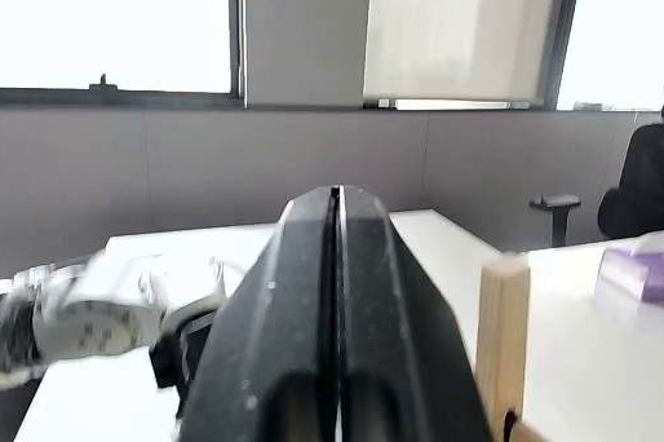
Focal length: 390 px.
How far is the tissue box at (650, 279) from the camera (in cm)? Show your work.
True span ≈ 8.2 cm
Edges: (649, 300), (652, 253)
Apparent span = √((652 - 649)² + (300 - 253)²) = 47 px
Distance = focal length · true span / apparent span = 390 · 8.2 / 47 = 68.0 cm
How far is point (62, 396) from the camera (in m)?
0.41
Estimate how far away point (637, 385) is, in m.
0.45
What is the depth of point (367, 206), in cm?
8.3
